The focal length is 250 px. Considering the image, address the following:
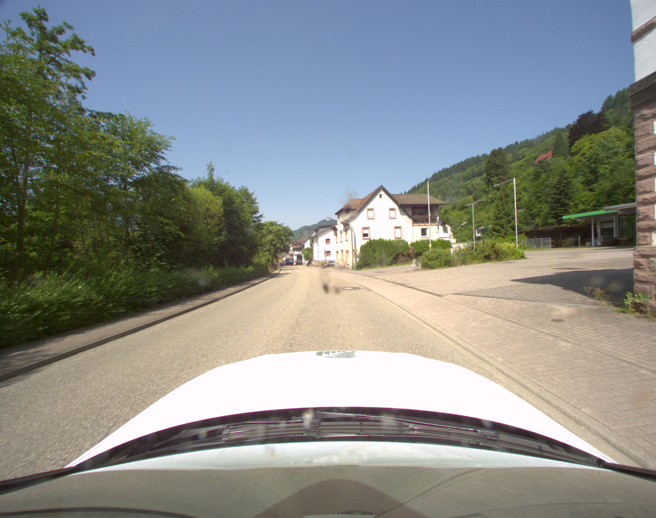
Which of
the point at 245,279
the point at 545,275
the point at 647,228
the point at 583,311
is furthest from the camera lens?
the point at 245,279

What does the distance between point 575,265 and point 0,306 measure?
20.5 metres

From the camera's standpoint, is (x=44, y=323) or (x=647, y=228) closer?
(x=647, y=228)

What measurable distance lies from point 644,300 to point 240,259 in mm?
27117

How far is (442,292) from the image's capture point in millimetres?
9006

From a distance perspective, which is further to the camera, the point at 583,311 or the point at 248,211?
the point at 248,211

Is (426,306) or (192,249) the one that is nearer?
(426,306)

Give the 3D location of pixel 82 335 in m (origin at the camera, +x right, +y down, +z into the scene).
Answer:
(-5.68, 1.74, 5.58)

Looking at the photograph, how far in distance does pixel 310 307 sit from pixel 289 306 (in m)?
0.82

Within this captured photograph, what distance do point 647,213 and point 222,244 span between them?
22.9m

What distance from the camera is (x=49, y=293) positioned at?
5.67 m

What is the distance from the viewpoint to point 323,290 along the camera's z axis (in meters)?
12.1

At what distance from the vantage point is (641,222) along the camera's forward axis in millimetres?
4262

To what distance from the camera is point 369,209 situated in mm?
35912

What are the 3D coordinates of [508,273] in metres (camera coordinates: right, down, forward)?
(8.14, 0.74, 11.33)

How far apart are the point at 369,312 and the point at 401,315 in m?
0.90

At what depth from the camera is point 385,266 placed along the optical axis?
30375mm

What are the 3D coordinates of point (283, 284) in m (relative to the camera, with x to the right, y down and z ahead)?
(-3.32, 1.79, 16.51)

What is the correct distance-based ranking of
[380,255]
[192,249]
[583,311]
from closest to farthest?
[583,311], [192,249], [380,255]

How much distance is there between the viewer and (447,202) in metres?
37.6

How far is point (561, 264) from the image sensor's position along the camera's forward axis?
1348cm

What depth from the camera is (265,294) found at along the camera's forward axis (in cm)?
1189

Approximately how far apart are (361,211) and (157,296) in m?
29.5
